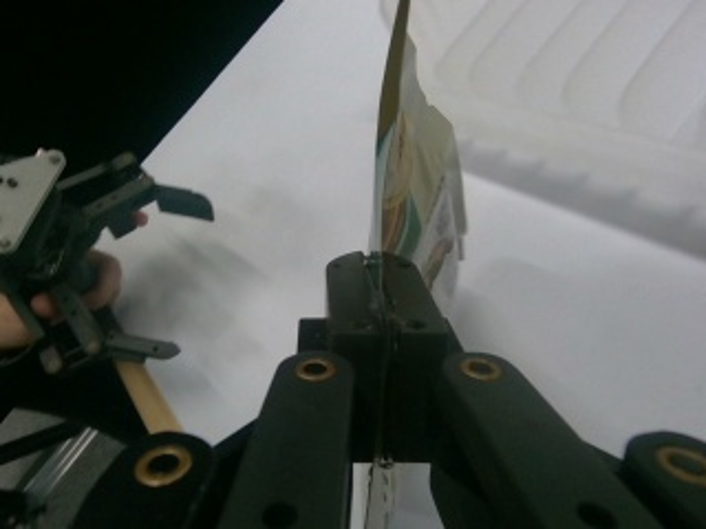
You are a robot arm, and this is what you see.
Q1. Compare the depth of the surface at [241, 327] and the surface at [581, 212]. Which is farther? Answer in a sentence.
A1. Comparing how far the surface at [241, 327] and the surface at [581, 212] are from the camera, the farther is the surface at [241, 327].

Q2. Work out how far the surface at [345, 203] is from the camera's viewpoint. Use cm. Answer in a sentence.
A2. The distance from the camera to the surface at [345, 203] comes out to 33.3 centimeters.

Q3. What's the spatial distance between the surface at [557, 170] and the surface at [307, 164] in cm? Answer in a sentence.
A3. Going straight from the surface at [557, 170] to the surface at [307, 164] covers 18.3 centimeters.

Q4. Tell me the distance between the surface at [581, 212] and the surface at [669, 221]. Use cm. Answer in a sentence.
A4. The actual distance between the surface at [581, 212] and the surface at [669, 221] is close to 3.7 centimeters.

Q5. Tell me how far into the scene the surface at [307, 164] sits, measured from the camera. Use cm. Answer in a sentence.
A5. Relative to the camera, the surface at [307, 164] sits at a depth of 37.3 centimeters.

